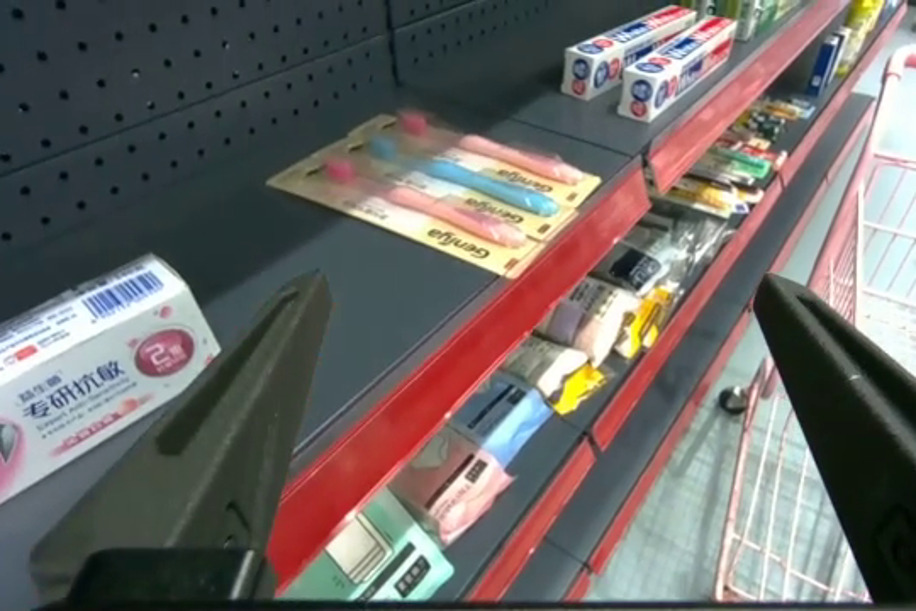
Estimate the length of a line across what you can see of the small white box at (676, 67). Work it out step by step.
True size: about 5.0 cm
Opposite edges: (661, 48), (691, 85)
Size in pixels = sqrt((691 - 661)^2 + (85 - 48)^2) = 48 px
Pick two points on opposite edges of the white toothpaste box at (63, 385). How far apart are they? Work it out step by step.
True size: about 7.0 cm
Opposite edges: (22, 316), (98, 443)
Size in pixels = sqrt((98 - 22)^2 + (443 - 316)^2) = 148 px
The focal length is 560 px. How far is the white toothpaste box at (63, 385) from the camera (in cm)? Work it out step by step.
Depth = focal length * true size / size in pixels = 560 * 7.0 / 148 = 26.5 cm
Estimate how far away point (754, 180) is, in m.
1.22
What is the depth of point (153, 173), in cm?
46.0
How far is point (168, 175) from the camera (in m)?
0.47
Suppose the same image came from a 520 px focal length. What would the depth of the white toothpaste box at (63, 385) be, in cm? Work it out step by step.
Depth = focal length * true size / size in pixels = 520 * 7.0 / 148 = 24.6 cm
